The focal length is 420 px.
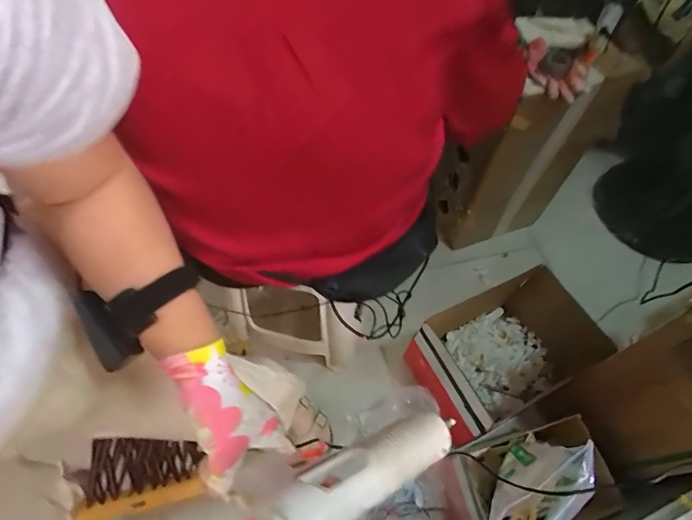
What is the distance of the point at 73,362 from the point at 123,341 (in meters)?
0.10

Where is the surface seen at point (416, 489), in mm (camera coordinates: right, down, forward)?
(158, 516, 936)

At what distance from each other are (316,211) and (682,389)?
0.70 meters

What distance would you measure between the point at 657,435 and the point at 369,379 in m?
0.75

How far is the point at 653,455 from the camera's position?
2.529 feet

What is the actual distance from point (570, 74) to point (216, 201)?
0.96m

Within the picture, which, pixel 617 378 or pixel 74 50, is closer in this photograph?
pixel 74 50

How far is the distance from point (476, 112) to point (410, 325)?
631 millimetres

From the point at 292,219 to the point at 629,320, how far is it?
57.94 inches

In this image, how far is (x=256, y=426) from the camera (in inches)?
13.71

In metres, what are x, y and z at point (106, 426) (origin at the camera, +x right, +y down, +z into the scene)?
(-0.284, 0.197, 0.494)

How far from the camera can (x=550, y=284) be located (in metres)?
1.09

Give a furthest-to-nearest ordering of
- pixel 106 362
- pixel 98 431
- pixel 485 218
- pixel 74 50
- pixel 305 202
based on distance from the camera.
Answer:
pixel 485 218 > pixel 98 431 > pixel 305 202 > pixel 106 362 > pixel 74 50

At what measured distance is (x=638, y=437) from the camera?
780 mm

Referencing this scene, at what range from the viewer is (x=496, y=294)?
3.788 ft

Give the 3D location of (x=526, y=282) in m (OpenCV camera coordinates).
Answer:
(0.493, 0.061, 1.135)

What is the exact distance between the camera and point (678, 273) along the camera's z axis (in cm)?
161.2

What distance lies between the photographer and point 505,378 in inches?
44.00

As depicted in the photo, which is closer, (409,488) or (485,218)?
(409,488)

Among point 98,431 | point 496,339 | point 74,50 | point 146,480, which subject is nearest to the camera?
point 74,50

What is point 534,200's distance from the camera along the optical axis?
1.44m

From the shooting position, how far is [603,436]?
2.795ft

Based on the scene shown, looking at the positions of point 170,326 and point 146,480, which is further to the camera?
point 146,480
